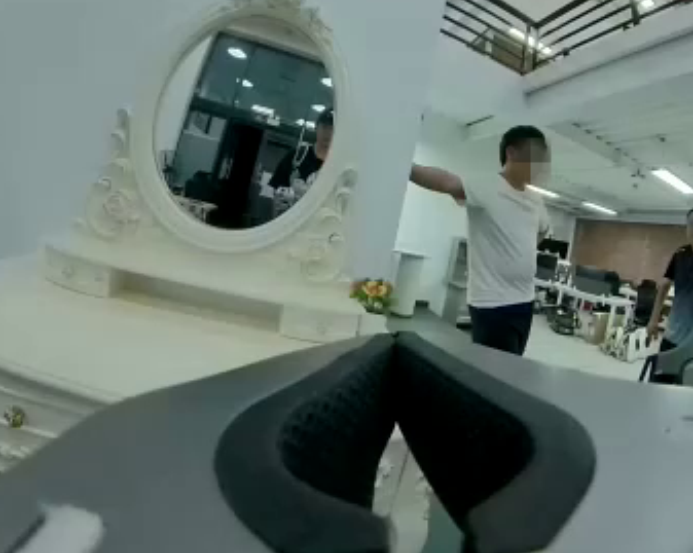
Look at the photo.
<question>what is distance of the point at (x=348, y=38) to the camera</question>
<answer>About 23.4 in from the camera.</answer>
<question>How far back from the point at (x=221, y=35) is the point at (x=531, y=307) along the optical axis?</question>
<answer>My estimate is 24.2 in.</answer>
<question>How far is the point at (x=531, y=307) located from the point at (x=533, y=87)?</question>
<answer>87.6 in</answer>
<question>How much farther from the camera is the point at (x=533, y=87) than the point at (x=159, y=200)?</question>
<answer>Approximately 59.0 in.</answer>
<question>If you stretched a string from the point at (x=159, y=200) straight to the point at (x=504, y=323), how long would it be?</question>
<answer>I'd say 46.9 in.</answer>
